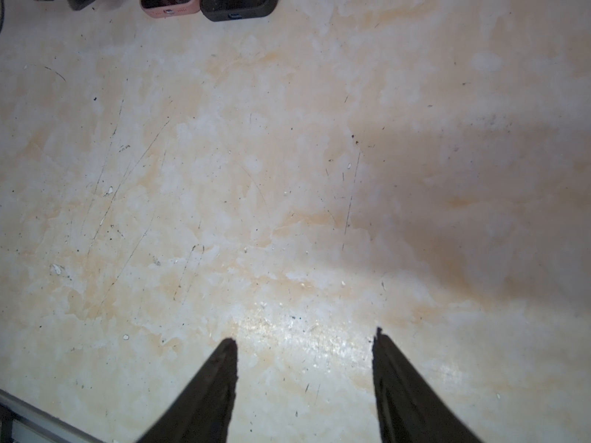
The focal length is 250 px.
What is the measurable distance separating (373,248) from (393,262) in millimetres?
16

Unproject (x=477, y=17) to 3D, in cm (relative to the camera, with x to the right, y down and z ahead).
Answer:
(11.7, -12.3, 15.2)

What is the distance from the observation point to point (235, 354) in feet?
0.315

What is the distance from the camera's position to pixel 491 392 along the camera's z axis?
148mm

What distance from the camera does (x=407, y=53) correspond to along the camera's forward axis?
0.167m

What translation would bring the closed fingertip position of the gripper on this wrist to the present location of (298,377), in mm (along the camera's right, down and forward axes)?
(0, 63, 98)

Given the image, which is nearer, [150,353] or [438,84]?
[438,84]

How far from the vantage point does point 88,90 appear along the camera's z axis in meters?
0.283

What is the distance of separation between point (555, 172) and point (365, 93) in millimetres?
123

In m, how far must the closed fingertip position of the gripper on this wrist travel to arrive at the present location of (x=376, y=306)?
0.094

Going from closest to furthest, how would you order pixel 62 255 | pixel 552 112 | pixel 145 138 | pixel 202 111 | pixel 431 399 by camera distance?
pixel 431 399 < pixel 552 112 < pixel 202 111 < pixel 145 138 < pixel 62 255

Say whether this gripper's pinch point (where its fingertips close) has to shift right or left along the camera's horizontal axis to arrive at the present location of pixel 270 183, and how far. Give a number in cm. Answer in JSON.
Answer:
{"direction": "left", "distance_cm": 2.3}

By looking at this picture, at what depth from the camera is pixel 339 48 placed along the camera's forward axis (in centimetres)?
18.4

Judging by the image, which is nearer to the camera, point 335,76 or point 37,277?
point 335,76

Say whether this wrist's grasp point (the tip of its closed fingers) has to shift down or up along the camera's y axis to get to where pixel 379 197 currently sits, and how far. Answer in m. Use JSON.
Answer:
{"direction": "up", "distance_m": 0.064}

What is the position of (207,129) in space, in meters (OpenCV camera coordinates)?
(-0.079, -0.078, 0.226)

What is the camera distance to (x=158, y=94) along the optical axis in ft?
0.808

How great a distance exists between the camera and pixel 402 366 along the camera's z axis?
7.5cm

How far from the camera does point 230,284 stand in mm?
215

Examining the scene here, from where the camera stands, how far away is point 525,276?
0.466 ft

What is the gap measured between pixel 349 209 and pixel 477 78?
0.112 m

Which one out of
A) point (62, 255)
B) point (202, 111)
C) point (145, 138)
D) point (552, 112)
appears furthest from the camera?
point (62, 255)

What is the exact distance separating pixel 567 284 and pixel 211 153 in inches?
10.32

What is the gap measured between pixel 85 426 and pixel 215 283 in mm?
225

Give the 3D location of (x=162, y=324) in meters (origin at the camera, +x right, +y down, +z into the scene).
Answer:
(-0.125, 0.091, 0.241)

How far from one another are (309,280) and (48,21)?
1.407 ft

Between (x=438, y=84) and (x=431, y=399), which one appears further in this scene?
(x=438, y=84)
